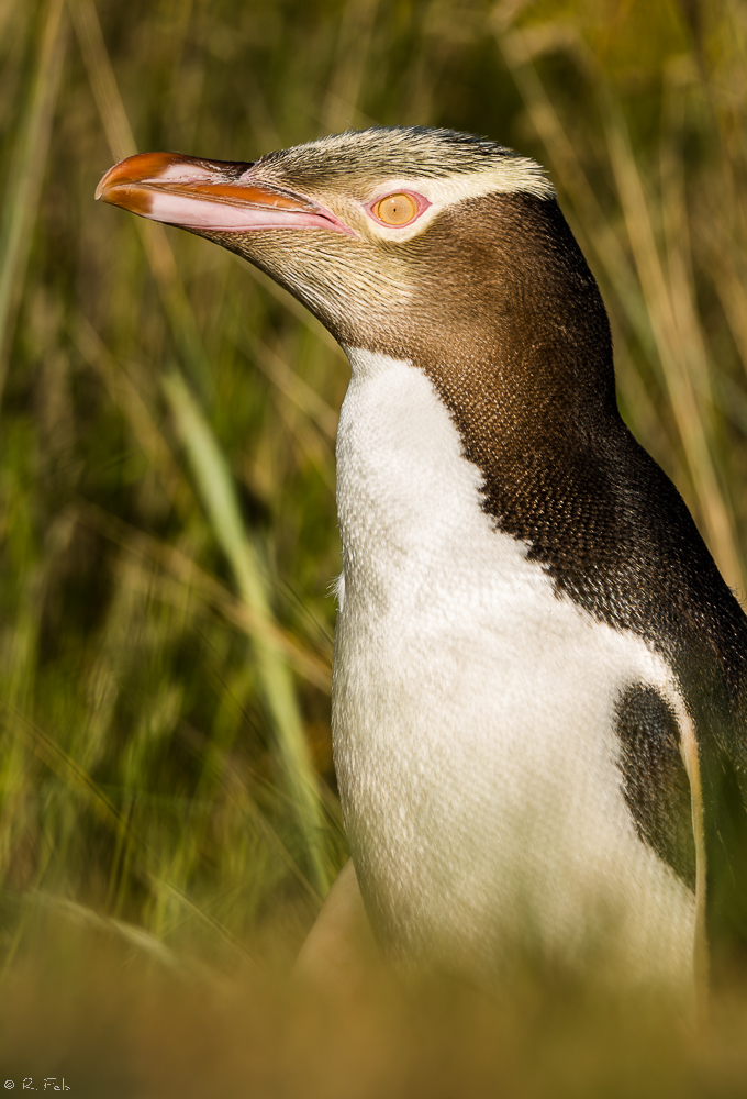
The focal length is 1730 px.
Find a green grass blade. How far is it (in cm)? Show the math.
Location: (259, 604)
Opposite edges: (180, 376), (325, 890)
Apparent size = √((325 - 180)² + (890 - 376)²) = 534 px
Real size ≈ 17.0 cm
Distance from the camera = focal length · real size / apparent size = 1730 · 17.0 / 534 = 55.1 cm
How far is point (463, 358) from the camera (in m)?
0.45
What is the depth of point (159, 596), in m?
0.67
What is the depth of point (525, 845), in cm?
41.0
